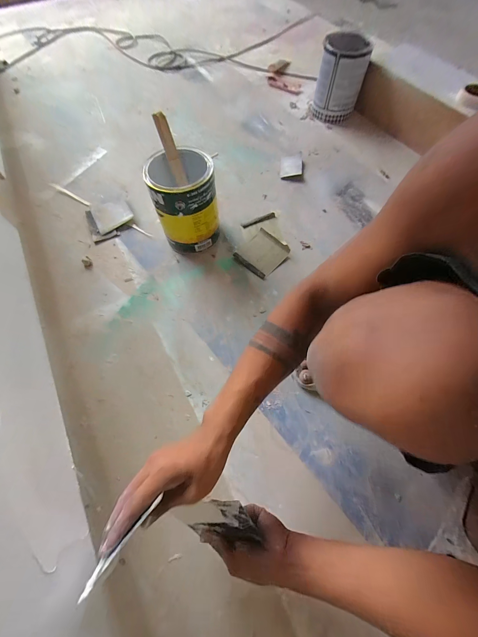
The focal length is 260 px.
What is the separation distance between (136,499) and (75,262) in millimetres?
666

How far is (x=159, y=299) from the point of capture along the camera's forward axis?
68.5 cm

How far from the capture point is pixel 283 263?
716 mm

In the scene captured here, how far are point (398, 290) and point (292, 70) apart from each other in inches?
55.13

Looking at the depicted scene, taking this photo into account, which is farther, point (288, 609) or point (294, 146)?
point (294, 146)

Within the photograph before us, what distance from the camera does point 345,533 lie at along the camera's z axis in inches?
18.59

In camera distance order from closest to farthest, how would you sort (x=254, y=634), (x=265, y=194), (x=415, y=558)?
(x=415, y=558) → (x=254, y=634) → (x=265, y=194)

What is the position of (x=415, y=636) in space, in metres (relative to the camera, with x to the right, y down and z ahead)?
(0.187, 0.337, 0.275)

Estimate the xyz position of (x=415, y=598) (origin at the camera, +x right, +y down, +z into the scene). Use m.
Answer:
(0.197, 0.312, 0.290)

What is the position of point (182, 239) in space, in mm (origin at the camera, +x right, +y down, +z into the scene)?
(-148, -209, 682)

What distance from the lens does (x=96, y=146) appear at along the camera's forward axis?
94.6 centimetres

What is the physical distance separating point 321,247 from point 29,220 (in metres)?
0.865

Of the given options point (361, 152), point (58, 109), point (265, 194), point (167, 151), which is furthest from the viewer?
point (58, 109)

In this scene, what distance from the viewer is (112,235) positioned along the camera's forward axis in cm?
77.1

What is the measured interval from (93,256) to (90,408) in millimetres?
420

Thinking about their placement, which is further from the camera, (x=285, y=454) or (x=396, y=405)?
(x=285, y=454)

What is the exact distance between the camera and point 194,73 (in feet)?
3.729

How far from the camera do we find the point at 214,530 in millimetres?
403

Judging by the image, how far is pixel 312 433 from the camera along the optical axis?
1.764ft

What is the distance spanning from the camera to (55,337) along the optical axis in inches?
24.75

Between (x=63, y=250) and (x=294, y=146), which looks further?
(x=294, y=146)

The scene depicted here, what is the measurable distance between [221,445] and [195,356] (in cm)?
30.3

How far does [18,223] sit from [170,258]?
46.0 cm
